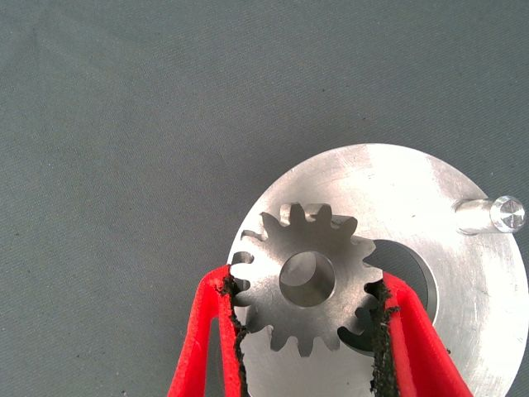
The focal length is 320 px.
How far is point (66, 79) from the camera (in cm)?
14.0
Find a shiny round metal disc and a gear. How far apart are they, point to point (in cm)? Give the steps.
Shiny round metal disc: at (402, 194), depth ≈ 13.4 cm
Gear: at (307, 310), depth ≈ 8.4 cm
Offset across the image ≈ 5.5 cm
Depth offset = 13.4 - 8.4 = 5.0 cm
Distance = sqrt(offset across the image^2 + depth offset^2) = sqrt(5.5^2 + 5.0^2) = 7.4 cm
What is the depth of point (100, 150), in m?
0.138
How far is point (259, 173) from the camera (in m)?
0.143
